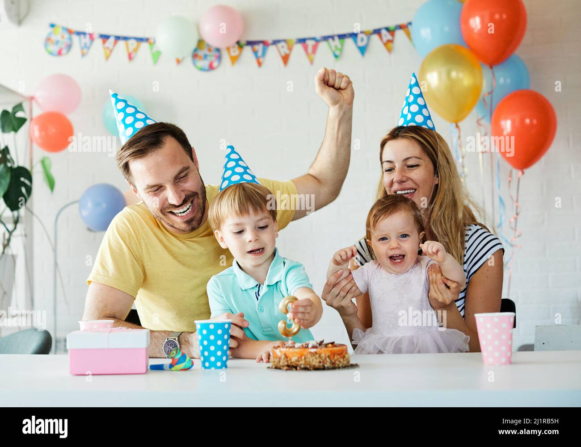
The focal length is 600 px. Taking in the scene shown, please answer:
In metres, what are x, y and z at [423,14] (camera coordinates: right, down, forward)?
(0.80, -1.27, 3.63)

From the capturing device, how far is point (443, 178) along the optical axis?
201cm

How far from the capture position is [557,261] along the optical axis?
3.90 m

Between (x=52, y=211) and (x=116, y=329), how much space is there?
340 cm

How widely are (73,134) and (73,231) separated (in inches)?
27.4

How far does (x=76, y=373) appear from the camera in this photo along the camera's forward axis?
1179 millimetres

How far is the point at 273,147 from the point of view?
4.19 meters

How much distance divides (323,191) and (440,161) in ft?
1.66

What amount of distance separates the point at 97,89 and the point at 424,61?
236cm

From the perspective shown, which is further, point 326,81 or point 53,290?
point 53,290

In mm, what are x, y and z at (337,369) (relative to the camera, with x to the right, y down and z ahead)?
(93, 289, 1181)

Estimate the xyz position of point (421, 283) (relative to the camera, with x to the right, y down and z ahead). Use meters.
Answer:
(0.40, 0.18, 1.83)

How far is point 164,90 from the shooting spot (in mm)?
4289

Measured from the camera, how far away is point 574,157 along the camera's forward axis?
3.88 m

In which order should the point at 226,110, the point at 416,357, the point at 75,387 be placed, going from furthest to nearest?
the point at 226,110, the point at 416,357, the point at 75,387

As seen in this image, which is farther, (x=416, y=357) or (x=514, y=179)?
(x=514, y=179)

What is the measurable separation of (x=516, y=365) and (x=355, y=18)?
11.0 feet

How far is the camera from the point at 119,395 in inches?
38.4

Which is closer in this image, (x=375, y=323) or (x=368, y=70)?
(x=375, y=323)

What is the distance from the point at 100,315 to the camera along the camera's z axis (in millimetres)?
1826

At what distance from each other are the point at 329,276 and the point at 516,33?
7.42 feet

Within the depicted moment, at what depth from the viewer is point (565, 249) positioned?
3893 mm

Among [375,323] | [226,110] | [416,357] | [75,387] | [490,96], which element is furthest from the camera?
[226,110]
